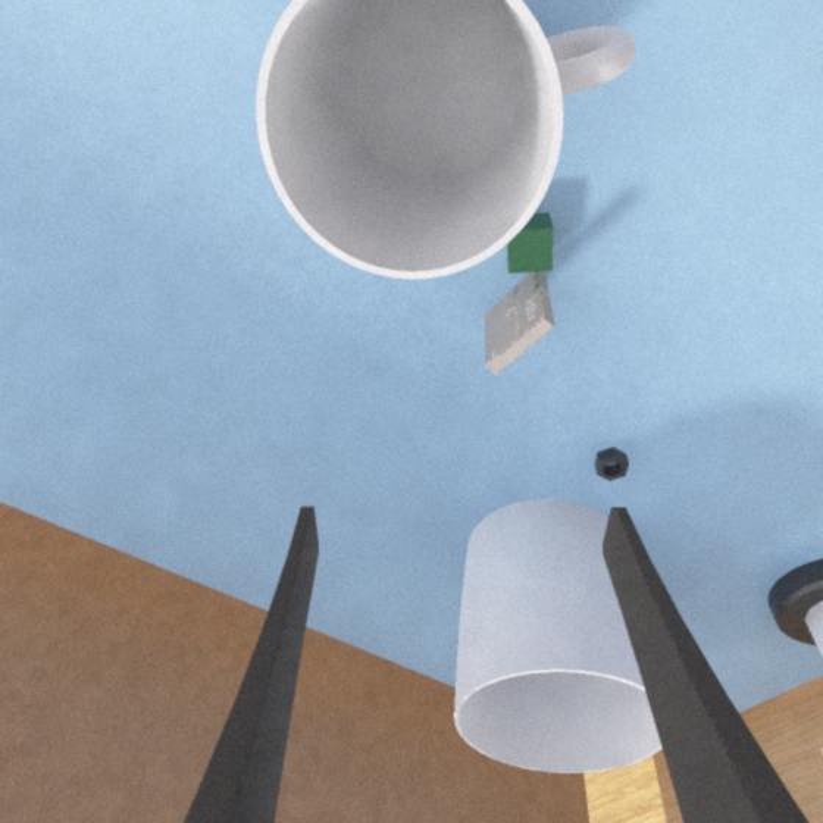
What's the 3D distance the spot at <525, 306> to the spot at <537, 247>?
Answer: 29mm
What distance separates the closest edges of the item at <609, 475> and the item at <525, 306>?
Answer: 121mm
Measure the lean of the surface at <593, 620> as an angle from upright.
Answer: 1 deg
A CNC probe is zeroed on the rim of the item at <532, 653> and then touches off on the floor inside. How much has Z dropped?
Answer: 131mm
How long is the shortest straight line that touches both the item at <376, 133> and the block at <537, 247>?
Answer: 28mm
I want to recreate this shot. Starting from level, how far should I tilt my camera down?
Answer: 52 deg
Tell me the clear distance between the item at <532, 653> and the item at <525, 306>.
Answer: 145mm
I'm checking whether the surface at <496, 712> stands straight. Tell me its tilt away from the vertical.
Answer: 1 deg
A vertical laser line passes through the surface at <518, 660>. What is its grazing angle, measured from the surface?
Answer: 0 deg
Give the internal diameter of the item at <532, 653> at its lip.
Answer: 126mm
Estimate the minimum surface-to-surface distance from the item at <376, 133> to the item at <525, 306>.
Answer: 59mm
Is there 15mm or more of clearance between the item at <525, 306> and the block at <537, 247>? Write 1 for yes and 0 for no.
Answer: 0
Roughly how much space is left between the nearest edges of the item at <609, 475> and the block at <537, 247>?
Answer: 146mm
